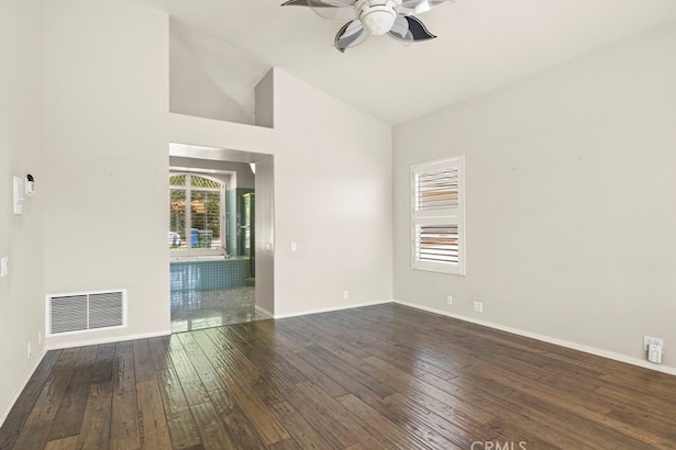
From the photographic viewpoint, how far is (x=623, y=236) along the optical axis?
3313 mm

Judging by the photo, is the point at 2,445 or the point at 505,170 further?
the point at 505,170

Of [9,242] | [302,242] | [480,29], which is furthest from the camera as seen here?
[302,242]

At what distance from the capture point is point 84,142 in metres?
3.83

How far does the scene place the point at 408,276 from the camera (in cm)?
572

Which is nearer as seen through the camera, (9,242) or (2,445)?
(2,445)

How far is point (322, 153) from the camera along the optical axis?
5.40 m

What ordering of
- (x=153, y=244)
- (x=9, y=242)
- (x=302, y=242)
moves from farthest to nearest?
(x=302, y=242), (x=153, y=244), (x=9, y=242)

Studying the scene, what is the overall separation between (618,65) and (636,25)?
1.07 ft

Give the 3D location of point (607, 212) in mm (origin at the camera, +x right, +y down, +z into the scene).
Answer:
(2551, -120, 3415)

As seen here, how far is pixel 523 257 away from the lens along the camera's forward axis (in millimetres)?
4128

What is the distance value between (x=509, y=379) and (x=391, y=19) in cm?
299

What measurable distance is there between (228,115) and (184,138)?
1820mm

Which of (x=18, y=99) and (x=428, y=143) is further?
(x=428, y=143)

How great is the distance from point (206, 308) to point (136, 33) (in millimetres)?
3814

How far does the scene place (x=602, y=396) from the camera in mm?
2639

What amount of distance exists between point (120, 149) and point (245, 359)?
270 centimetres

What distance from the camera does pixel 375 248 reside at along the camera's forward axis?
19.3 feet

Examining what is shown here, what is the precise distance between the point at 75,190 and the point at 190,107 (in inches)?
99.6

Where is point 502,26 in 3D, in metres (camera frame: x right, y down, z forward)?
(1.54, -1.86, 3.36)

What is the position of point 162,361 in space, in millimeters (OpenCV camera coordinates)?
(-1661, 1291, 3372)

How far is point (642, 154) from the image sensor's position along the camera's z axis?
126 inches

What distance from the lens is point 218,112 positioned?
19.5 ft
